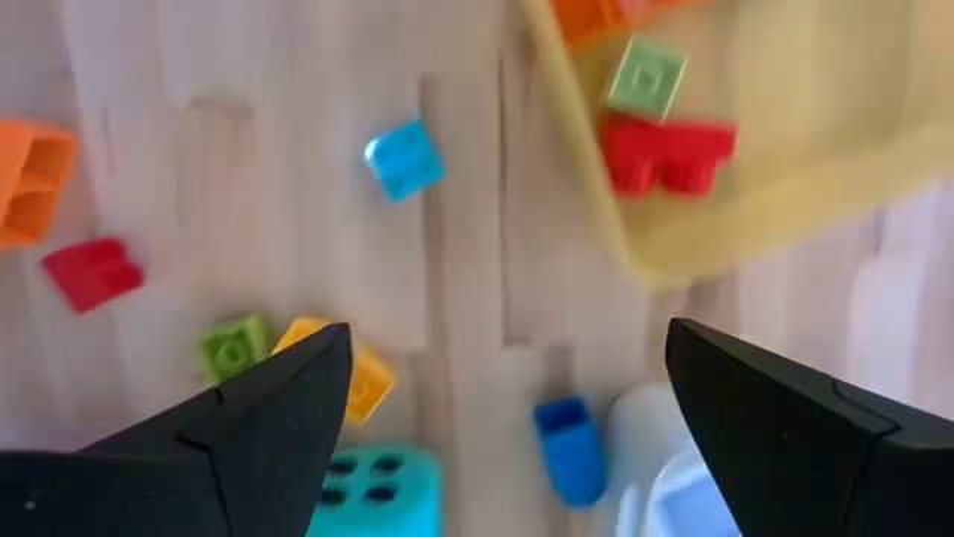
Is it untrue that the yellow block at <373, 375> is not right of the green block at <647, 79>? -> no
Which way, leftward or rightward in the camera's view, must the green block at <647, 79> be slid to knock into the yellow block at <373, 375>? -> leftward
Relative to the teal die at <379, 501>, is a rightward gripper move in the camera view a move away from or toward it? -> away from
